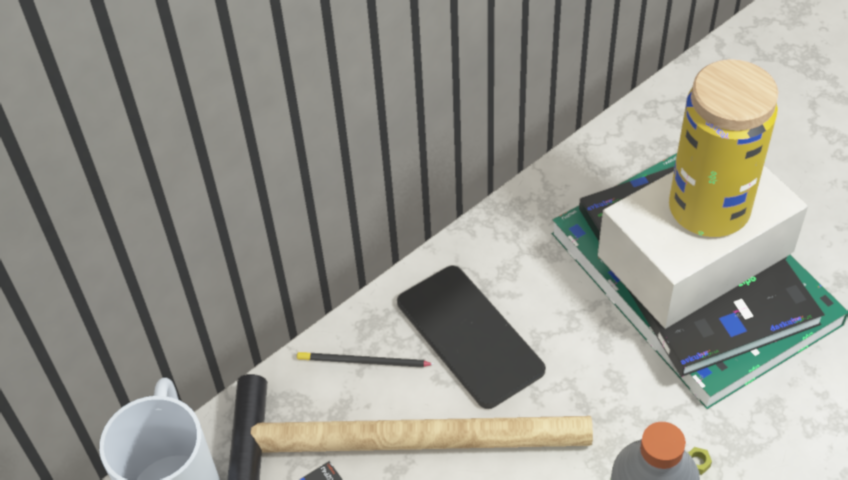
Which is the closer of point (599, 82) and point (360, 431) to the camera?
point (360, 431)

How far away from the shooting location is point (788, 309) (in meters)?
1.119

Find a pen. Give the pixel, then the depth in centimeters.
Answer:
(363, 359), 114.2 centimeters

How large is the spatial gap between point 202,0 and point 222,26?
0.039 meters

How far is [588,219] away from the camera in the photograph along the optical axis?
1.199m

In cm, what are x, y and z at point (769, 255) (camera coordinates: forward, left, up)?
(112.9, -30.2, -1.4)

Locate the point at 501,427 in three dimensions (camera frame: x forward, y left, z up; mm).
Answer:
(1074, -65, -156)

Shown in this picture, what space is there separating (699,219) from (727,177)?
0.059m

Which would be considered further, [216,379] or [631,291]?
[216,379]

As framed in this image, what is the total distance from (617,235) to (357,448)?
28.6cm

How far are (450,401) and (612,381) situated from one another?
5.62 inches

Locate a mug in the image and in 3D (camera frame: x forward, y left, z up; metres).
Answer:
(156, 440), at (1.068, 0.222, -0.166)

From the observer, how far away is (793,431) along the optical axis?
3.574ft

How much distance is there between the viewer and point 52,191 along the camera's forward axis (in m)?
1.064

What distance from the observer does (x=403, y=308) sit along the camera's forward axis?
1.172 meters

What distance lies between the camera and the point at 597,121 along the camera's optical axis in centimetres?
131.2

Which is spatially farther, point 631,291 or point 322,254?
point 322,254

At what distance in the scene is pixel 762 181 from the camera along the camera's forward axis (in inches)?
44.11

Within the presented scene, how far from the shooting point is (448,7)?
4.245 feet
